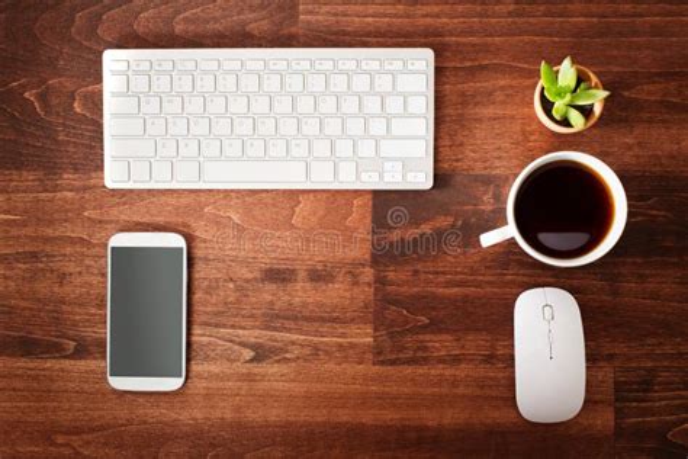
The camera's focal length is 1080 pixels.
Question: Does the computer mouse @ (x=549, y=355) fit in 3.7 cm of space side to side? Yes or no?
Answer: No.

Question: Camera-to-computer mouse @ (x=549, y=355) range? Roughly is fine.
Answer: ~91 cm.

Question: Set the gripper width for the white smartphone: how wide is it? Roughly is fine.
Answer: ~7 cm.

Question: Looking at the picture, what's the actual width of the white coffee mug? Roughly is fine.
Answer: ~9 cm.

Question: Please determine how far apart the space bar key @ (x=254, y=172) and the terracotta pot @ (x=591, y=116) are. Roughly is fine.
Answer: ~29 cm.

Question: Looking at the terracotta pot, how wide is it? Roughly is fine.
Answer: ~6 cm.

Question: Which of these is bigger in the real scene: the computer mouse @ (x=549, y=355) or the white smartphone?
Answer: The white smartphone.

